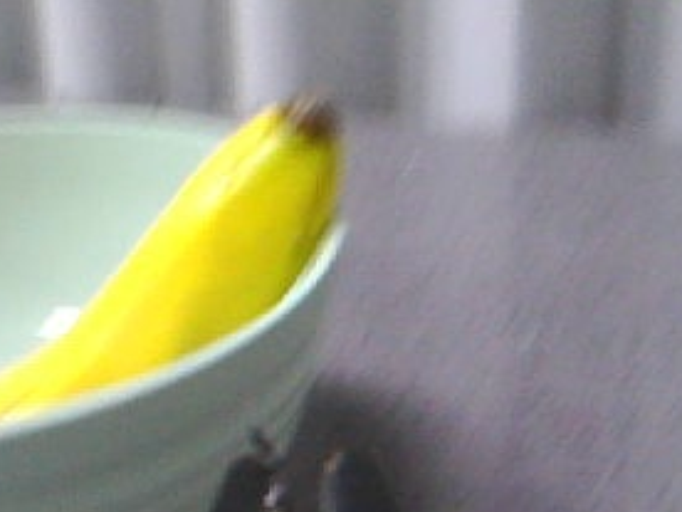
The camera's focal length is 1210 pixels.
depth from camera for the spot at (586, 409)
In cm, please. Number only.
40.0
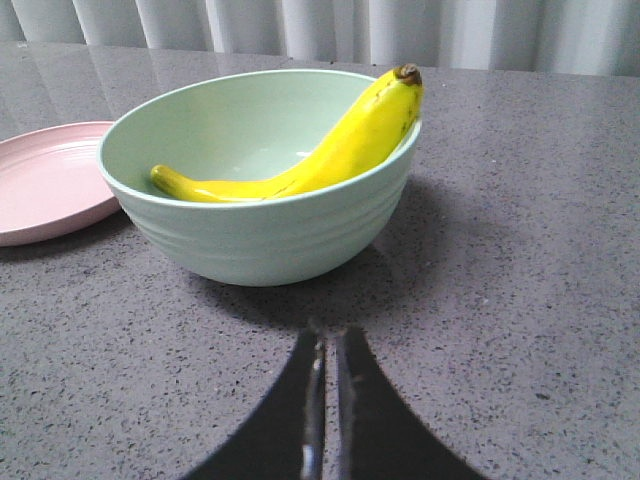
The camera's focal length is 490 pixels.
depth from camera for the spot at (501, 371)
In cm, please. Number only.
25.2
